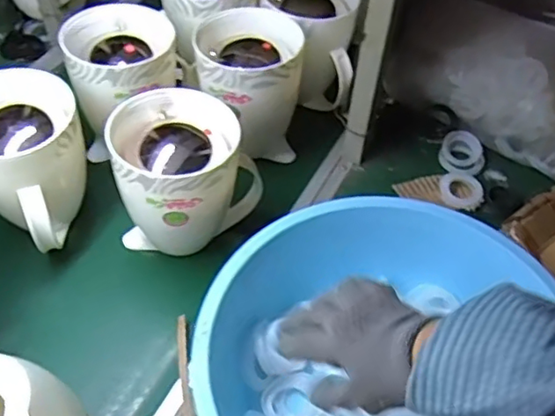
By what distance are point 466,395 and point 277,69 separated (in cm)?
51.2

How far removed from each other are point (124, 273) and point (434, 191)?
46.9 centimetres

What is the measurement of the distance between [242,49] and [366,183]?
272 mm

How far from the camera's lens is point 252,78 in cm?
76.8

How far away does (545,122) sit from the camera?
0.88 meters

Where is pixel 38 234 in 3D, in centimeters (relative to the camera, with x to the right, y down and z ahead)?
(-28.9, 3.2, 70.4)

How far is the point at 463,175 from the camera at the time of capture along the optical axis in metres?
0.88

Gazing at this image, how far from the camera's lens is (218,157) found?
71.1cm

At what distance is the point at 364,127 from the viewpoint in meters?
0.85

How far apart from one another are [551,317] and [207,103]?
0.48m

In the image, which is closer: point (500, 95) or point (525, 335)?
point (525, 335)

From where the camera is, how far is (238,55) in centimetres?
83.0

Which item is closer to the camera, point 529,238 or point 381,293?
point 381,293

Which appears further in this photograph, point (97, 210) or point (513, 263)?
point (97, 210)

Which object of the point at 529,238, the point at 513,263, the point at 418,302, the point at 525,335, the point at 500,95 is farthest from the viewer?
the point at 500,95

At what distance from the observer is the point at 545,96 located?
2.855 ft

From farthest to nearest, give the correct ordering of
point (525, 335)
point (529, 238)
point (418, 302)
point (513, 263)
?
point (529, 238) → point (418, 302) → point (513, 263) → point (525, 335)

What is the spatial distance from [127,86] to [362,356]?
19.95 inches

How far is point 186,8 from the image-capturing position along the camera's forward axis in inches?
34.51

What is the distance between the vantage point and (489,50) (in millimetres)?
877

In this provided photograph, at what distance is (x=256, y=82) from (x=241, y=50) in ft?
0.26

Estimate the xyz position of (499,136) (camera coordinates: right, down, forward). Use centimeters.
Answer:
(34.5, -11.1, 91.8)

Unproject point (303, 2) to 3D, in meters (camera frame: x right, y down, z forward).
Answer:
(0.040, -0.327, 0.931)
